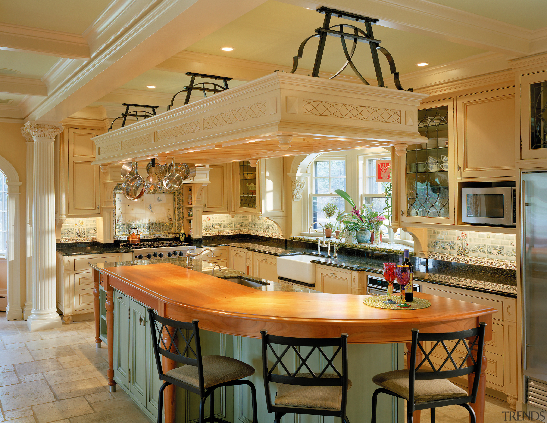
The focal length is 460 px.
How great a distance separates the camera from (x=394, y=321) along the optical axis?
245cm

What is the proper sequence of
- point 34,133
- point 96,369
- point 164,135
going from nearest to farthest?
point 164,135 < point 96,369 < point 34,133

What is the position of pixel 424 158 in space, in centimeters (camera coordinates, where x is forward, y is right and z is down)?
(456, 150, -52)

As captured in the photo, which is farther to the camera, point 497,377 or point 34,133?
point 34,133

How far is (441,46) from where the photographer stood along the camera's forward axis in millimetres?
3676

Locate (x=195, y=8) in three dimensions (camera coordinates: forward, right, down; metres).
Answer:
(2.21, -0.38, -0.98)

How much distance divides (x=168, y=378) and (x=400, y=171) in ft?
10.4

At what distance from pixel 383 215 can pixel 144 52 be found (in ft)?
13.3

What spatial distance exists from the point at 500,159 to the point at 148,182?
3.24 m

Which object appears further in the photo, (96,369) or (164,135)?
(96,369)

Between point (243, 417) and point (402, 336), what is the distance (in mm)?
1432

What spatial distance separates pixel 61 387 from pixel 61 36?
3.05 meters

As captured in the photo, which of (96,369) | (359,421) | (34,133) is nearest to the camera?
(359,421)

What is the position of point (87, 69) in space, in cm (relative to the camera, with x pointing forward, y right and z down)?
(365, -148, -113)

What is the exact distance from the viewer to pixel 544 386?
3465 mm

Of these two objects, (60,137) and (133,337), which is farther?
(60,137)

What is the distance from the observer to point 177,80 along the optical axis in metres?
4.79

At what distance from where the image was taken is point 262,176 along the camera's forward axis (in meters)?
6.88

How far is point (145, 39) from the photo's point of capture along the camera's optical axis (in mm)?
2668

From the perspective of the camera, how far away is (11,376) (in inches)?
176

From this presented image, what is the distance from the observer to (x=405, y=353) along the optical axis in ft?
11.6

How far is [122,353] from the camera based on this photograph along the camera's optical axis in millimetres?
4039

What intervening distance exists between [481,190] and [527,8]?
5.41ft
